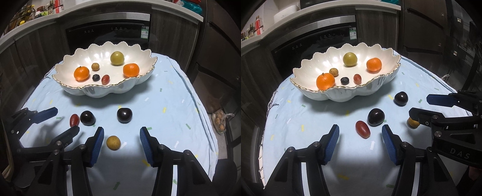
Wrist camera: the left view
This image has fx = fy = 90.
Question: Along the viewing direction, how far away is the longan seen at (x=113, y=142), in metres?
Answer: It's 0.128 metres away.

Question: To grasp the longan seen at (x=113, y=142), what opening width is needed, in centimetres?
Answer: roughly 2.2 centimetres

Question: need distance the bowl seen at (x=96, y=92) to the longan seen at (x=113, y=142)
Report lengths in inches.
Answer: Looks like 3.3 inches.

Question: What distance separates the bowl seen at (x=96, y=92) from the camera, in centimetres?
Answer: The bowl seen at (x=96, y=92) sits about 14.9 centimetres away.

